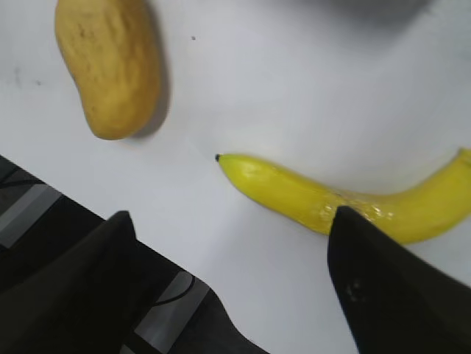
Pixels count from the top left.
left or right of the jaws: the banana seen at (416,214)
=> right
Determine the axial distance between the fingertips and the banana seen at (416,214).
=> approx. 105 millimetres
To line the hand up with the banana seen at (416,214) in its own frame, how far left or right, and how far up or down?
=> 124 millimetres right; 59 millimetres down
